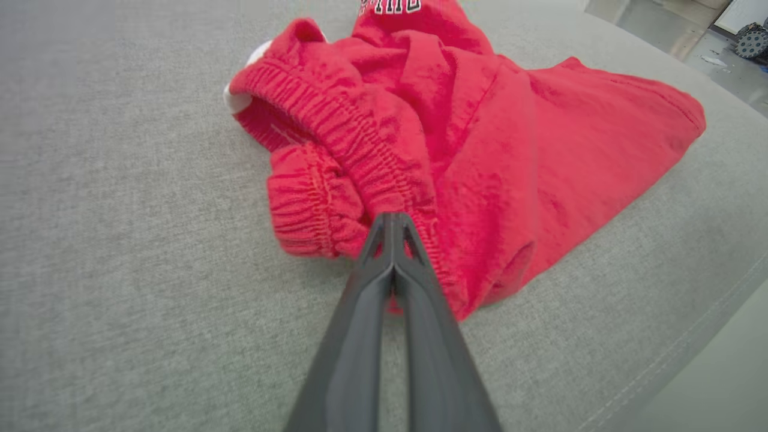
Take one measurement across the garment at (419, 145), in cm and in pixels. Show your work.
Physical size ≈ 20.9 cm
Edges: (237, 73), (608, 220)
Size in pixels = √((608 - 237)² + (220 - 73)²) = 399 px
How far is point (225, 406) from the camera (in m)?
0.094
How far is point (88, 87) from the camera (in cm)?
15.8
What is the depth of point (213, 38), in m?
0.209
